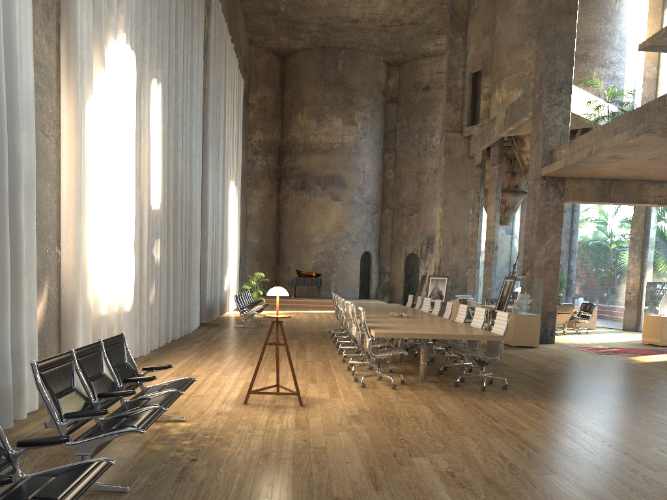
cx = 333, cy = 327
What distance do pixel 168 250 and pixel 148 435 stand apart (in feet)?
19.7

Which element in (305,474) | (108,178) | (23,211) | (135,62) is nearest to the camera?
(305,474)

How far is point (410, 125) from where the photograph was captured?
26.9 meters

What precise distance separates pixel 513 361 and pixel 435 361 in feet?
4.96

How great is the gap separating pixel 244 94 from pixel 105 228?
62.4 ft

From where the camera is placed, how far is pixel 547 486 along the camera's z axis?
159 inches

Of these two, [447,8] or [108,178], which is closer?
[108,178]

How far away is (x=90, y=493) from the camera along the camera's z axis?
3620 mm

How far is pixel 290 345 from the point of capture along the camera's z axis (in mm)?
11501

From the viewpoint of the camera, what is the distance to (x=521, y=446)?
4.98 meters

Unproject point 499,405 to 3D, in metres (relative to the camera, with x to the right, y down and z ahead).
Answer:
(1.92, 0.90, 6.62)

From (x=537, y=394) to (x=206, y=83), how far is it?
11527 millimetres

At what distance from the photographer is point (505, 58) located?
16.9 meters

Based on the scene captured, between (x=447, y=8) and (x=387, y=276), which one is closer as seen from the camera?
(x=447, y=8)

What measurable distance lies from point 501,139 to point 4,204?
1748cm

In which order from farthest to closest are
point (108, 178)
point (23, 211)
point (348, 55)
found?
point (348, 55), point (108, 178), point (23, 211)

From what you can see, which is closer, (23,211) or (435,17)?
(23,211)

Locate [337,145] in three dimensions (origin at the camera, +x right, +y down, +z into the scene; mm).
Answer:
(162, -8226, 25880)

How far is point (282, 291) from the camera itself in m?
6.21

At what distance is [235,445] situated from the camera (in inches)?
186

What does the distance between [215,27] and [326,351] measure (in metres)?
9.71

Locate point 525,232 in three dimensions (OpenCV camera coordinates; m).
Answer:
(4.65, -2.29, 13.82)

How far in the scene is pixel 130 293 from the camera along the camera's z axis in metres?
8.19
